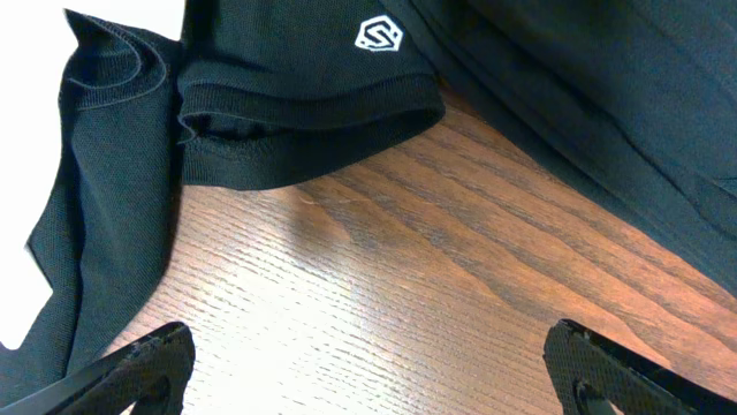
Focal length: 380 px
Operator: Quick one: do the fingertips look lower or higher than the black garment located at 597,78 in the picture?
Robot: Lower.
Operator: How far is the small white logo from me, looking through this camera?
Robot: 0.147 m.
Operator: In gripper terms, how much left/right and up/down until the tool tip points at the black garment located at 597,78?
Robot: 0.095 m to the right; 0.052 m up.
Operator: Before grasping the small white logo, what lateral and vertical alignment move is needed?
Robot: 0.004 m to the right; 0.067 m up.
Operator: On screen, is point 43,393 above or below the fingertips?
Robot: Below.
